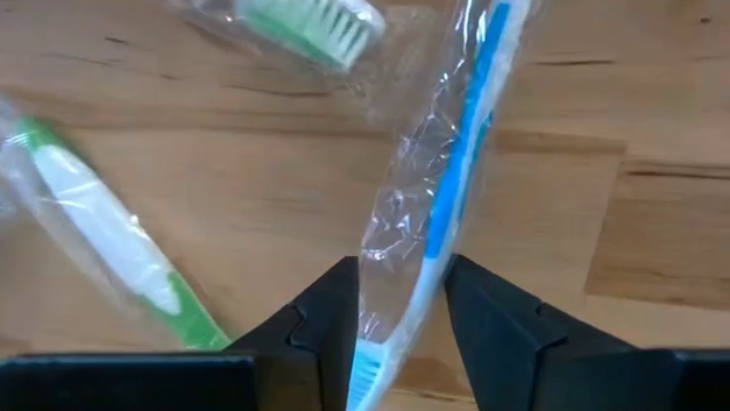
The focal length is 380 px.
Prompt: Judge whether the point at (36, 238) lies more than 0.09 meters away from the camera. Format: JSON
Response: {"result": true}

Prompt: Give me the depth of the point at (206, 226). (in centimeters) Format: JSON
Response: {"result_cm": 11.7}

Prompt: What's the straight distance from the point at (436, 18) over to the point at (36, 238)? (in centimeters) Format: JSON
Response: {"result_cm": 14.5}

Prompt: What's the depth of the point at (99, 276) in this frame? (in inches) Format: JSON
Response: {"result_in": 5.1}

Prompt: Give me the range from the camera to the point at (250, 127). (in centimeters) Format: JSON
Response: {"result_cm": 10.4}

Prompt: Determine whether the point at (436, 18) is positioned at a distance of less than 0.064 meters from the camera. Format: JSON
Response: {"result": false}

